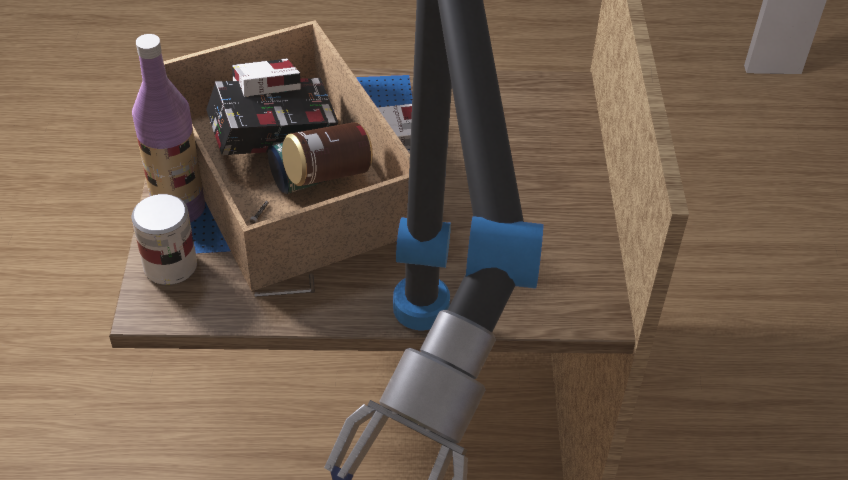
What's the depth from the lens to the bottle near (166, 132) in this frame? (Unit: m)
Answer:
1.52
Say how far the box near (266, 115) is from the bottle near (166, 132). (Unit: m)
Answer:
0.19
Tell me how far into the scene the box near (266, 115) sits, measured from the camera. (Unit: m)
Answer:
1.67
